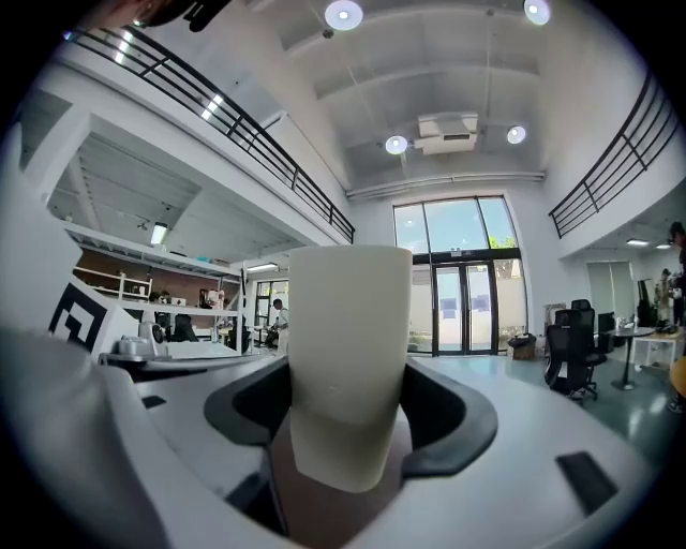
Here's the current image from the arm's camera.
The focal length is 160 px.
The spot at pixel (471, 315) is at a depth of 3.50 m.
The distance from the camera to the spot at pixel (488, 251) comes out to 3.51 m.
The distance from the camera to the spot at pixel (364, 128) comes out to 3.48 m.
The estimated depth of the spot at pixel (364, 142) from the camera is 3.89 m.
